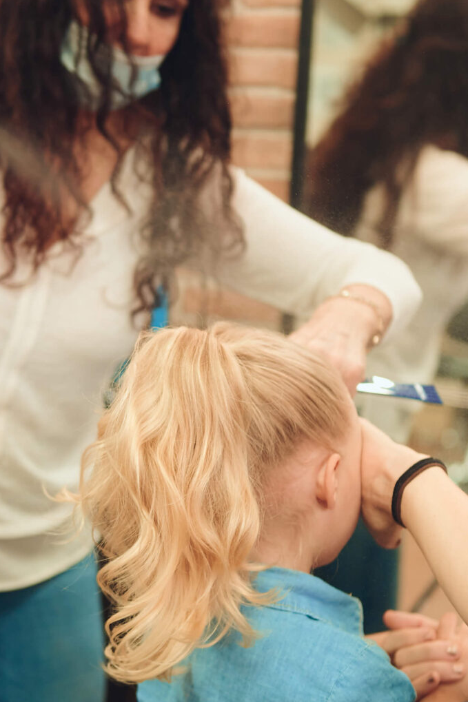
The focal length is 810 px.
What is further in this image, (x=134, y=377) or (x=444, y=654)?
(x=444, y=654)

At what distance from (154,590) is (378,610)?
21.5 inches

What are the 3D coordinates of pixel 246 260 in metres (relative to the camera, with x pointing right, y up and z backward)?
(0.02, 0.14, -1.28)

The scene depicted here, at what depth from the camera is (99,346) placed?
4.02 ft

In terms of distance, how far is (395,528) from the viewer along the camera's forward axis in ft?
3.43

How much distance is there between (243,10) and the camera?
126cm

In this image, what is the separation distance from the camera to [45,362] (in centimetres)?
121

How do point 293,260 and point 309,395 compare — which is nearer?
point 309,395

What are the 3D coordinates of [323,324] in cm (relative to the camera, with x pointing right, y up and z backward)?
(13, 4, -116)

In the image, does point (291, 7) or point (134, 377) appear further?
point (291, 7)

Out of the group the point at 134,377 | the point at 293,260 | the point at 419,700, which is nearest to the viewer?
the point at 134,377

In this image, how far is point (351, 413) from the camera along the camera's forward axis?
0.99 m

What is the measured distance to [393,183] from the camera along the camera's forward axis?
125 centimetres

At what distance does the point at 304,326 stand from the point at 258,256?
16 centimetres

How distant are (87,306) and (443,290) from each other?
1.78ft

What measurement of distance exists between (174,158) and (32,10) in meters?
0.29

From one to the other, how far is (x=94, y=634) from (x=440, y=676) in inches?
23.6

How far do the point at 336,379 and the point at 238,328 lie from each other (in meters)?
0.13

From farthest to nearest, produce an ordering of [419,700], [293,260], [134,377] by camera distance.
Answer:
1. [293,260]
2. [419,700]
3. [134,377]

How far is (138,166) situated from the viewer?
1261 millimetres

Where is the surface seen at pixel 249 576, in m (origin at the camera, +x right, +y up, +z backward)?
(0.02, -0.25, -0.91)

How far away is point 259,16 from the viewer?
4.15 ft

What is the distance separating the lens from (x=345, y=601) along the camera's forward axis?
0.99 m
